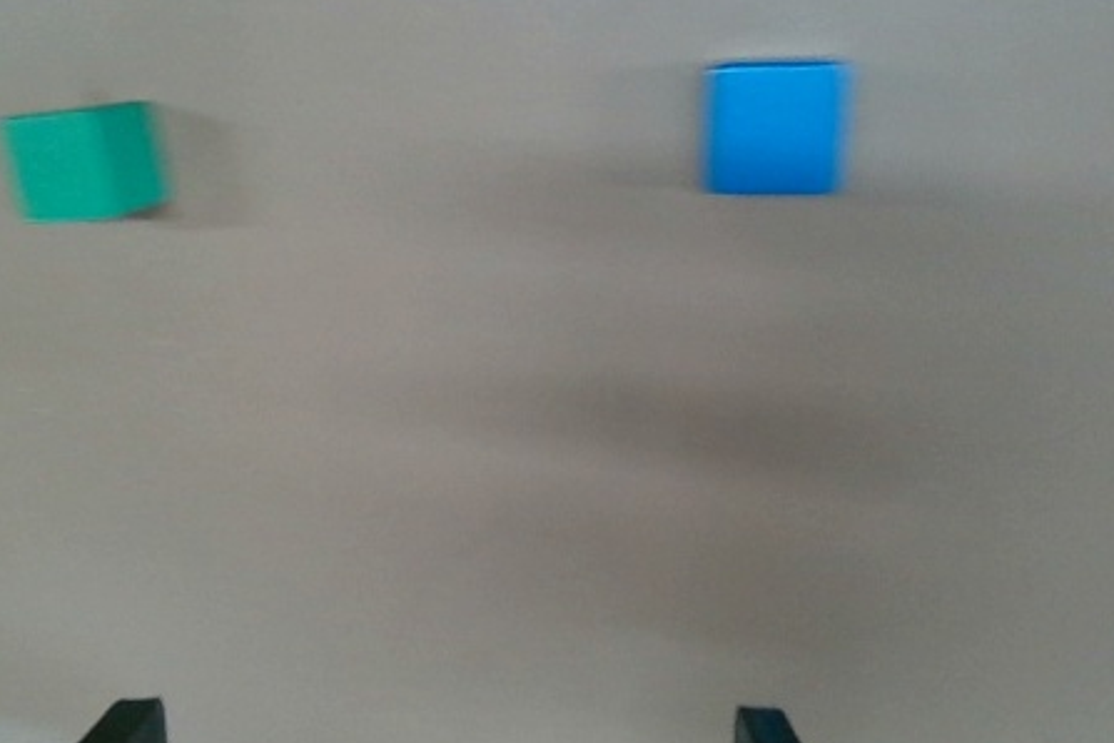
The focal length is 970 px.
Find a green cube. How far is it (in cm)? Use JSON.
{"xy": [85, 165], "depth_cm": 43.9}
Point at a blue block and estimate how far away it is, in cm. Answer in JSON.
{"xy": [778, 110], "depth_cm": 36.7}
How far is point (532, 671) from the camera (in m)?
0.542
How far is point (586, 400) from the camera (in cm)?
47.7
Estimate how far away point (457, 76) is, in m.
0.436
